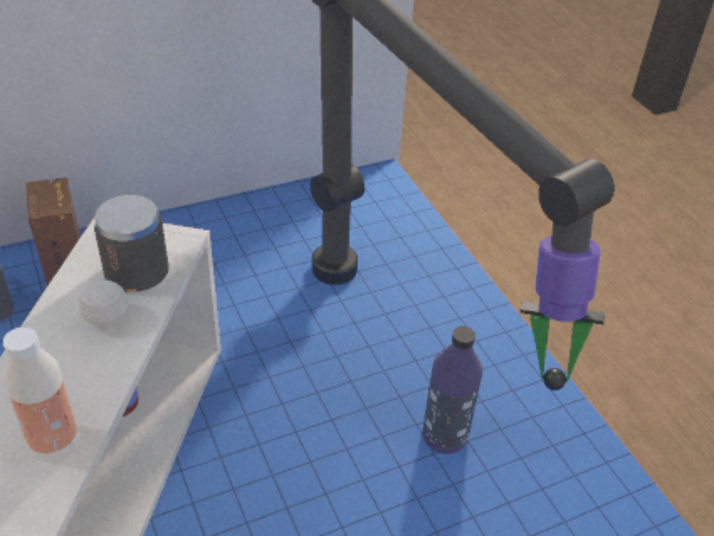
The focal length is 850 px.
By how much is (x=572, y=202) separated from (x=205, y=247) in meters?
0.512

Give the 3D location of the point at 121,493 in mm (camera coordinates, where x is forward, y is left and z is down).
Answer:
(1142, 313, 300)

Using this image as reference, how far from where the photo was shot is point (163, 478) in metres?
1.164

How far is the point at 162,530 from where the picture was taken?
112.0 cm

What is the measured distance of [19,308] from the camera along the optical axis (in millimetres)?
1406

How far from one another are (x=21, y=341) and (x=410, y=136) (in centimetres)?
223.8

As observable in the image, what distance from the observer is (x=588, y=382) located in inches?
84.27

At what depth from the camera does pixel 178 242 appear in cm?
117.1

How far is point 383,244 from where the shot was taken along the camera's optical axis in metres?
1.564

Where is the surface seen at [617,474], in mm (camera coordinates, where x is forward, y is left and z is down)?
(1210, -376, 298)

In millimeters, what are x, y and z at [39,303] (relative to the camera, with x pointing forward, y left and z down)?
(1075, 394, 44)

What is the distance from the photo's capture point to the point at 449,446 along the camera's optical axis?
121.3 centimetres

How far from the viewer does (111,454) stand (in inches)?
46.73

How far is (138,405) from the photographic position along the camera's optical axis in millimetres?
1251
